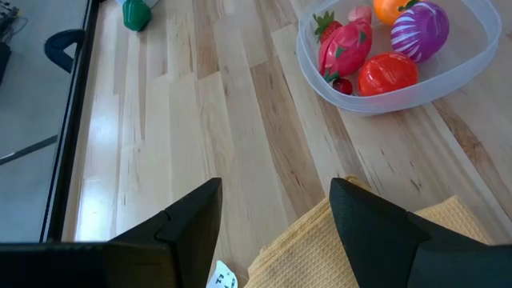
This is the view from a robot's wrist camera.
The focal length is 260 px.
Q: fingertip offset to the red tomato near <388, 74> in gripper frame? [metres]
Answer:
right by 0.116, up by 0.036, forward by 0.163
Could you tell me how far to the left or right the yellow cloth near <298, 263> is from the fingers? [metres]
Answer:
right by 0.023
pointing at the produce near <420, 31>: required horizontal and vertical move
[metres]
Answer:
right by 0.144, up by 0.075
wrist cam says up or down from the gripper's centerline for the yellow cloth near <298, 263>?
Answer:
down
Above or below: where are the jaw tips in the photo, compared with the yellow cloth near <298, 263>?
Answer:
above
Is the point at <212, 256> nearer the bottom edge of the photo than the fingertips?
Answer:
yes
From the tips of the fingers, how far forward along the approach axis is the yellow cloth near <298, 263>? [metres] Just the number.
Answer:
0.073
